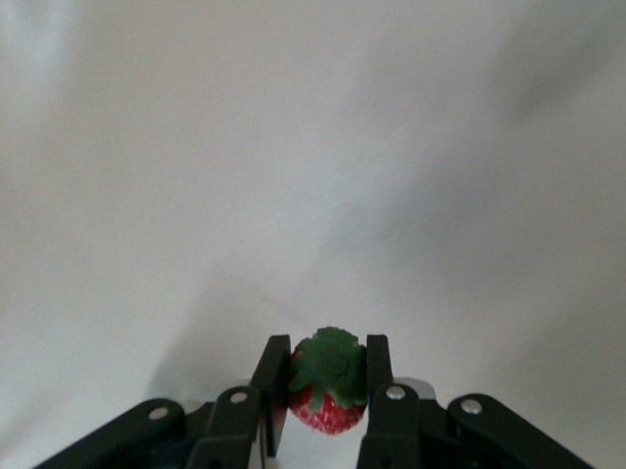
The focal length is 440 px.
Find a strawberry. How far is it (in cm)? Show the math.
Pixel: (327, 384)
Edge pixels: (327, 327), (327, 433)
Apparent span = 433 - 327 = 106 px
True span: about 3.5 cm
Distance = focal length * true span / apparent span = 440 * 3.5 / 106 = 14.5 cm
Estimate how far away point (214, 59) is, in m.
0.292
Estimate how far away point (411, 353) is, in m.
0.365
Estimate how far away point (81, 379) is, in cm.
59.1
